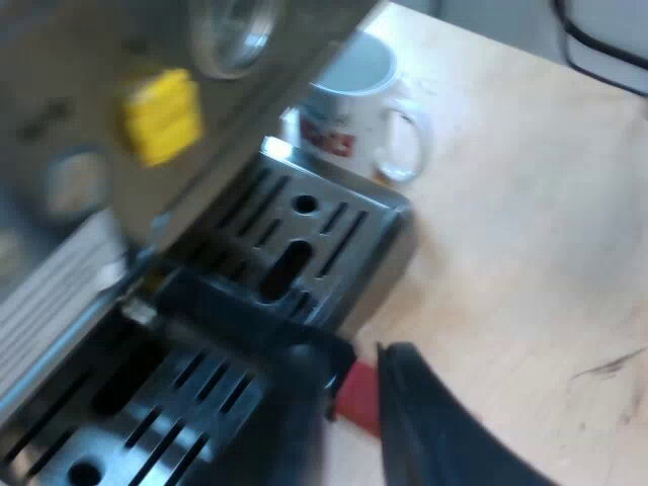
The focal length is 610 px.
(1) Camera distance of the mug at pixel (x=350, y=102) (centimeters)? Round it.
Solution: 44 cm
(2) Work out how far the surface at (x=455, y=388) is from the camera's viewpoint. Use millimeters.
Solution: 413 mm
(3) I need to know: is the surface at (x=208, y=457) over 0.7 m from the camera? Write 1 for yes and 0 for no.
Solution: 0
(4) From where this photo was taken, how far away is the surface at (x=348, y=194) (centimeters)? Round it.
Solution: 43 cm
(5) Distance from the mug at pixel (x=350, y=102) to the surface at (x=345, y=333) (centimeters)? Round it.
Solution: 16 cm
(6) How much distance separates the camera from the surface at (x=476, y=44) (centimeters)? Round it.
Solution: 64 cm
